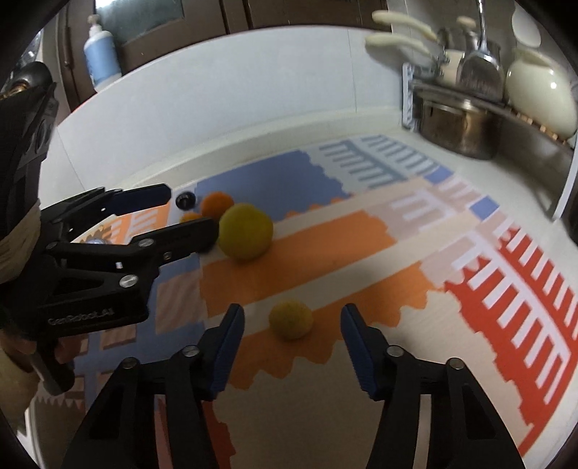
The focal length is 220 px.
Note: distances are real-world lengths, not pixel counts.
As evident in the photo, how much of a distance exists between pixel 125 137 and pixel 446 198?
0.51 meters

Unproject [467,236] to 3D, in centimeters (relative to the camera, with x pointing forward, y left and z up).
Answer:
(17.9, -18.2, 1.2)

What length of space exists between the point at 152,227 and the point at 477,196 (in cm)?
45.9

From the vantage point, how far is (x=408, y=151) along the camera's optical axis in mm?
319

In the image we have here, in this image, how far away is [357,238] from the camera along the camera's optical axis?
0.20 metres

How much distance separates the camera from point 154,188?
5.94 inches

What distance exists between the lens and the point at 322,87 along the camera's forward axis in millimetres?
341

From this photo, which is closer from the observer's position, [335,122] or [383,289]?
[383,289]

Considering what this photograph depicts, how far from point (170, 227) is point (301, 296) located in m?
0.11

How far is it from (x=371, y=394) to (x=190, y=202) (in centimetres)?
30.2

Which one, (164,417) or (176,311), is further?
(176,311)

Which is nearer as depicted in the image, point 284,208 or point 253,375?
point 253,375

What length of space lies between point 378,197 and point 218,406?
0.26 m

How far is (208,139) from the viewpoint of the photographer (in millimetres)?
344

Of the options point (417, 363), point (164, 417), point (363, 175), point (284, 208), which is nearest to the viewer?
point (417, 363)

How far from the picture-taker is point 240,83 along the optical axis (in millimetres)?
295

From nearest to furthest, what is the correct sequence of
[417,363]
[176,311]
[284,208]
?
[417,363] < [176,311] < [284,208]

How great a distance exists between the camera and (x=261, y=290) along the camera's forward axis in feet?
0.58

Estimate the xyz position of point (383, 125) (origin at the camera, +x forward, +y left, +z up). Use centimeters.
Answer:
(41.3, -20.3, 27.5)

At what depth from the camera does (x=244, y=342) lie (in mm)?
148

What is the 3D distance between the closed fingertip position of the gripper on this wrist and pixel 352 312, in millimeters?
39

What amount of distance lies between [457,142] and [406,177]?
0.19 m

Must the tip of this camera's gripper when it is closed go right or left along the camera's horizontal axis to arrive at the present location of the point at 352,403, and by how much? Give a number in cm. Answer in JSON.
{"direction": "right", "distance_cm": 3.5}

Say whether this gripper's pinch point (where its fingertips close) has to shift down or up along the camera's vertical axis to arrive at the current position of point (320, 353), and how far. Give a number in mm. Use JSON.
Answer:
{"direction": "down", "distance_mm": 33}

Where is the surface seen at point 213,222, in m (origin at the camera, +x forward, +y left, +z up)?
(0.127, 0.047, 0.016)

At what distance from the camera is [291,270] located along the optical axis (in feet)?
0.62

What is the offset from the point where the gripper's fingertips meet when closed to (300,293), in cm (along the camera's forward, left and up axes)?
(4.1, -0.5, 0.1)
